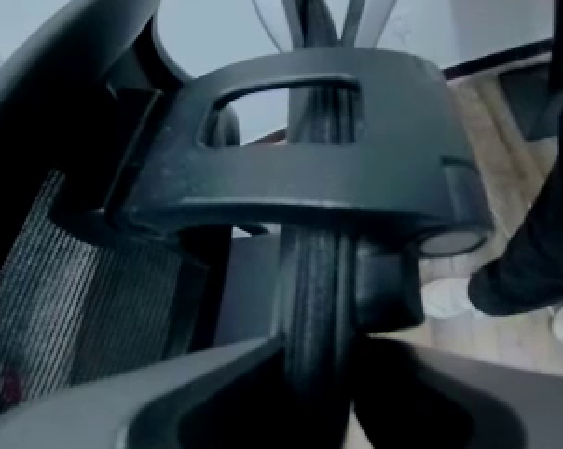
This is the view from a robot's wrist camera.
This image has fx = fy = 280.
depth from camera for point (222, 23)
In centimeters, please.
~99.3 cm
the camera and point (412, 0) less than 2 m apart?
Yes
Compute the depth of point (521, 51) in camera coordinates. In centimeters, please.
~95.3 cm
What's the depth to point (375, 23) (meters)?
~0.137 m
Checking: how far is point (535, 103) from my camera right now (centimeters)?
~87.9 cm
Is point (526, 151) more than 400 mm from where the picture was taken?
Yes
